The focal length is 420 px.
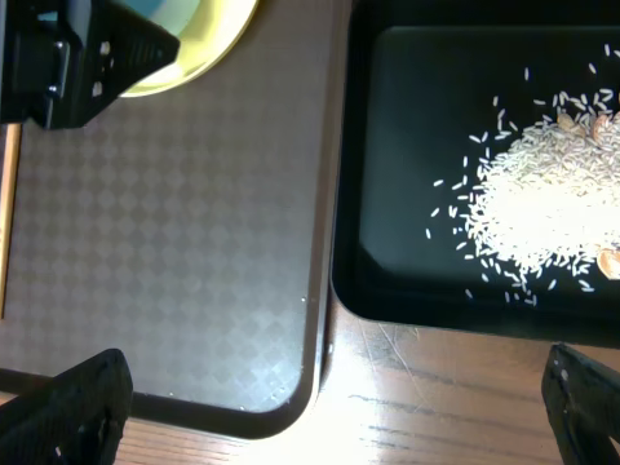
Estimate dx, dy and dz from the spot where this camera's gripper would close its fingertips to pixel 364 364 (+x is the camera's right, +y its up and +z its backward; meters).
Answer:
(0.032, -0.052, -0.178)

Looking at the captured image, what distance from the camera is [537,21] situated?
0.236 metres

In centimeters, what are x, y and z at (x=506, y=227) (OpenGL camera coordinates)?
(11.9, 0.3, -24.8)

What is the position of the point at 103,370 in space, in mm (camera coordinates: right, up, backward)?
(-43, -29, -89)

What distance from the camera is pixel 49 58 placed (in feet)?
0.599

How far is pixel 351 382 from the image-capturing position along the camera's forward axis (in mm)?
276

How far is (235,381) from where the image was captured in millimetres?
291

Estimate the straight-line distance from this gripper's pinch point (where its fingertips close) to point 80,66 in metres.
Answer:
0.176

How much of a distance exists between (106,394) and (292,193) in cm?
19.8

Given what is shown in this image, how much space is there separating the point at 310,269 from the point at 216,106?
4.98 inches

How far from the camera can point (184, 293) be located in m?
0.297

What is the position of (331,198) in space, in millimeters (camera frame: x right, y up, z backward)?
(13, 21, -256)

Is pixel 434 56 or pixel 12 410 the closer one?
pixel 12 410

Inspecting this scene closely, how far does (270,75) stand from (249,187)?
2.95 inches

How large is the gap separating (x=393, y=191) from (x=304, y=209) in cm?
5.9

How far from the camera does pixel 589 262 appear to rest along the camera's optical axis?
0.783 feet

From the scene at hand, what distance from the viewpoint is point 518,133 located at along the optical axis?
24.4 centimetres

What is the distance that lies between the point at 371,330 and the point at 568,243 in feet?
0.428

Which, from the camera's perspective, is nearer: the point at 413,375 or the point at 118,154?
the point at 413,375

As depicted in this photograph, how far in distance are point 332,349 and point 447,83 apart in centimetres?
18.4

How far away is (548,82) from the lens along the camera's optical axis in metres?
0.239

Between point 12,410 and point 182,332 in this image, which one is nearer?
point 12,410

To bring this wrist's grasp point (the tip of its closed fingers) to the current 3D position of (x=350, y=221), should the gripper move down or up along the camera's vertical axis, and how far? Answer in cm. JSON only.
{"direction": "up", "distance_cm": 4.1}

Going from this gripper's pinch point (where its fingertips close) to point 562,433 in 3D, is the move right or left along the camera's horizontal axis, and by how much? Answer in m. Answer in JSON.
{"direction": "right", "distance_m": 0.048}

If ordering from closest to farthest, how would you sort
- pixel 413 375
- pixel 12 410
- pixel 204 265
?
pixel 12 410 → pixel 413 375 → pixel 204 265

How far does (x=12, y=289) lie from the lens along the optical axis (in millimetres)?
328

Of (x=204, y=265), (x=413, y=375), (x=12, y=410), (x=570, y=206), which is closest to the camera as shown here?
(x=12, y=410)
